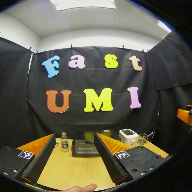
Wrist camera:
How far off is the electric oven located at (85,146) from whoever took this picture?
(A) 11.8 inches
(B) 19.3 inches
(B)
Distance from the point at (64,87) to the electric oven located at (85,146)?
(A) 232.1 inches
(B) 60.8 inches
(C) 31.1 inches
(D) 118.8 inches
(C)
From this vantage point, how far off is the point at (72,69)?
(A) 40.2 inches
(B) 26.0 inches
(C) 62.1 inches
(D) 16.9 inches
(A)
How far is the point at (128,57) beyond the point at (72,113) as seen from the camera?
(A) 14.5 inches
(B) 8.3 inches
(B)
